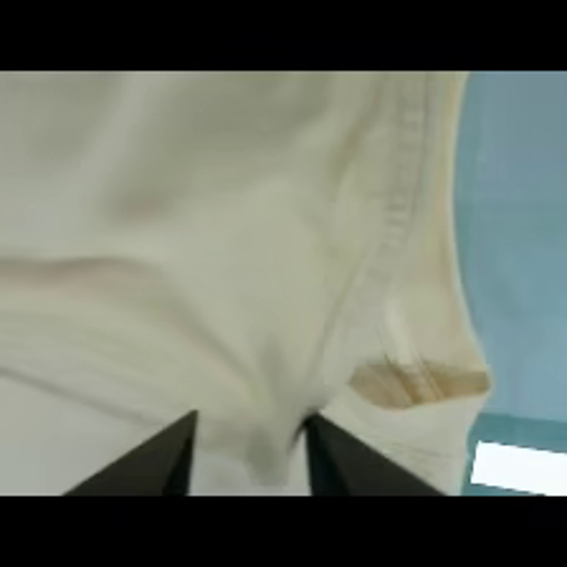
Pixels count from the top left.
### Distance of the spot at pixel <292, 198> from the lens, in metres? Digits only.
0.215

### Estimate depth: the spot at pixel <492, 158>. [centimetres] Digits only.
18.7

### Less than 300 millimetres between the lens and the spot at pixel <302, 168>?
Yep

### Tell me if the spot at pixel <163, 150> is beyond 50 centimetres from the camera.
Nope

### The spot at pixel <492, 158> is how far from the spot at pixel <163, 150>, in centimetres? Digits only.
11.6

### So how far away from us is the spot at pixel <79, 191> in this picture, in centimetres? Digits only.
23.4

